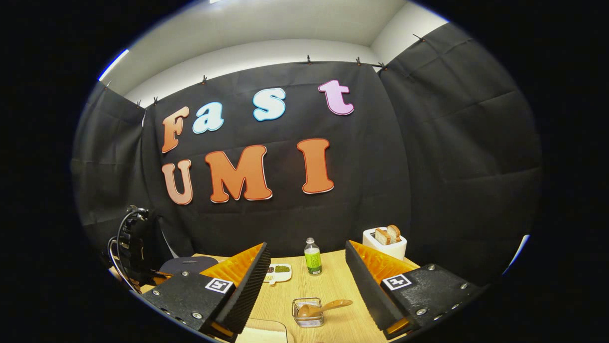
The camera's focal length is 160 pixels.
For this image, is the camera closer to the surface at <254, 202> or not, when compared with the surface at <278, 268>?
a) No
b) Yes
a) No
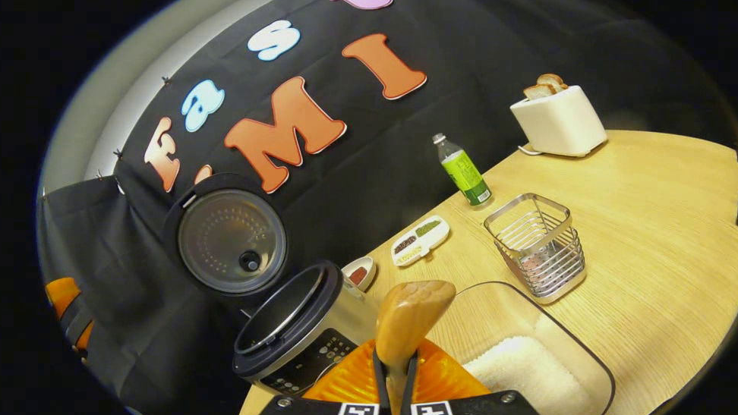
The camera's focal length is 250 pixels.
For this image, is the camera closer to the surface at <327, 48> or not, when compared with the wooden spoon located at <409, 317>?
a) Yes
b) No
b) No
